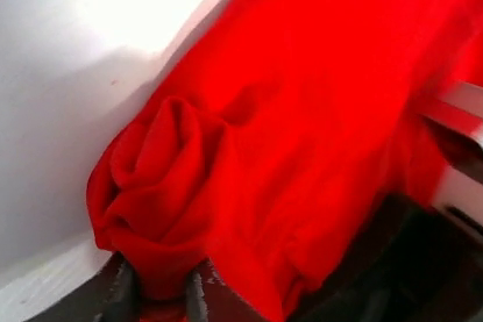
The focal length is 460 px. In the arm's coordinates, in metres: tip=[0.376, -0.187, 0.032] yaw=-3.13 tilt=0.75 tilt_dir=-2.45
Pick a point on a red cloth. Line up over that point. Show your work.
Red cloth: at (257, 159)
Going straight down, the gripper lands at: (141, 232)
Offset right in the picture ≈ 0.050 m
Offset up in the picture ≈ 0.018 m
Picture right, in the arm's axes = (cos(yaw), sin(yaw)) = (cos(-3.13), sin(-3.13)) = (-1.000, -0.012)
Picture up, in the arm's axes = (-sin(yaw), cos(yaw)) = (0.012, -1.000)
Move = offset right × picture right + offset up × picture up = 0.050 × (-1.000, -0.012) + 0.018 × (0.012, -1.000) = (-0.050, -0.019) m
Target = tip + move = (0.376, -0.187) + (-0.050, -0.019) = (0.326, -0.206) m
Length of the move = √((-0.050)² + (-0.019)²) = 0.053 m
Lined up before the move (within 0.02 m)? 0.053 ≥ 0.02, so no
